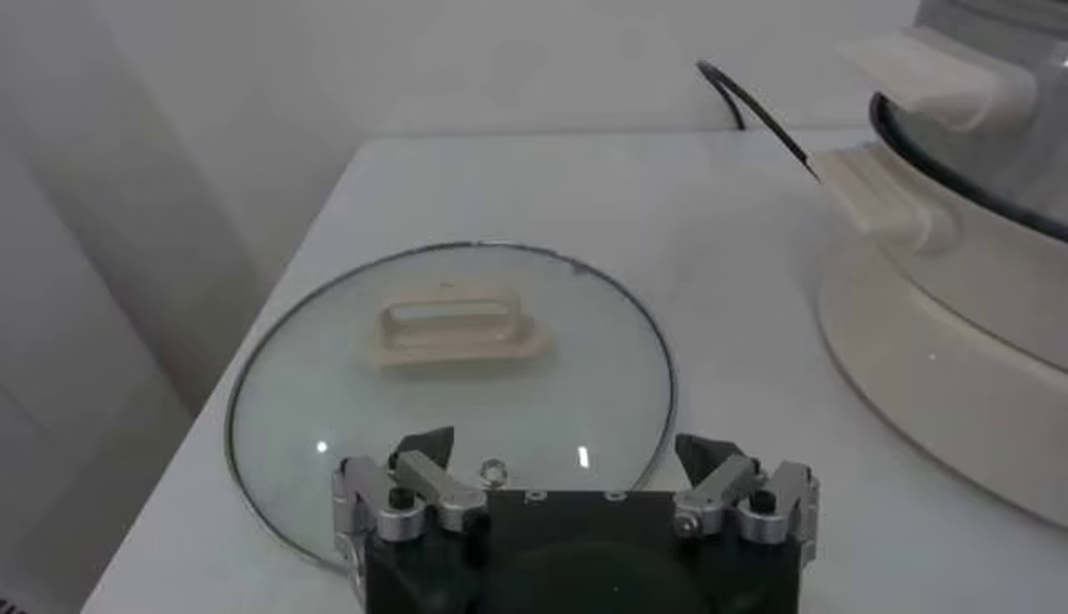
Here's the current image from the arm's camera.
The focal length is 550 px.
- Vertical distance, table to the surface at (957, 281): 10.5 cm
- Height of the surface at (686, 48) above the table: 9.1 cm
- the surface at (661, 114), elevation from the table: 1.8 cm
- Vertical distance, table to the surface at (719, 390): 0.0 cm
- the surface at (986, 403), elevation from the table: 5.6 cm
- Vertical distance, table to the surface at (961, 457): 2.0 cm
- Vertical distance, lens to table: 26.8 cm
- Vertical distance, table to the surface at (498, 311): 5.0 cm
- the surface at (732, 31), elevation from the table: 10.7 cm
